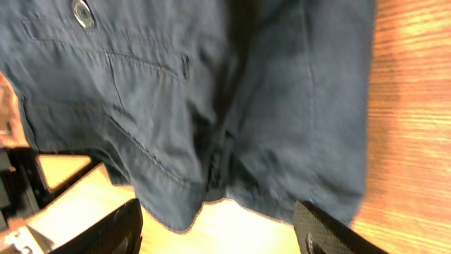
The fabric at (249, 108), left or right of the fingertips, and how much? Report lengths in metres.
right: 0.016 metres
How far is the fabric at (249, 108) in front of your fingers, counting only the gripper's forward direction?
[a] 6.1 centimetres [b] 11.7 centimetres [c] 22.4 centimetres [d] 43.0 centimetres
[a] 6.1 centimetres
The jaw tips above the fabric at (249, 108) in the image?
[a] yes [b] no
[b] no
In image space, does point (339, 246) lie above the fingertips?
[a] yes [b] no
[b] no
